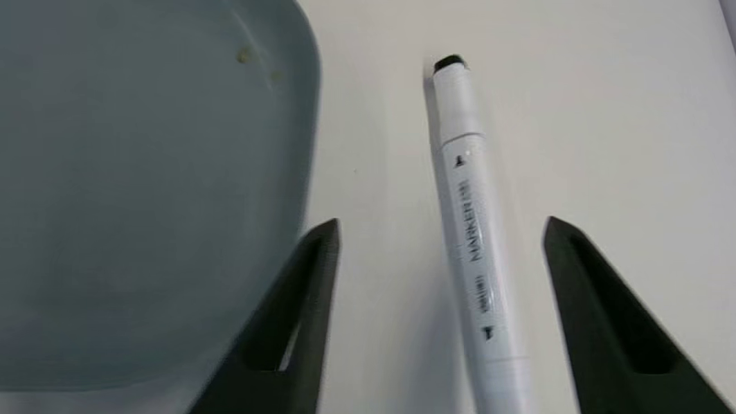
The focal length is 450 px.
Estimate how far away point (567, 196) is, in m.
0.184
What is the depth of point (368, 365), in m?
0.133
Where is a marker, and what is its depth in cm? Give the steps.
Location: (497, 357)
Endpoints: (453, 274), (507, 264)
Size in pixels = √((507 − 453)² + (274 − 264)²) = 55 px
Physical size ≈ 1.9 cm
Distance = focal length × physical size / size in pixels = 450 × 1.9 / 55 = 15.5 cm
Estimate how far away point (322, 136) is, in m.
0.146
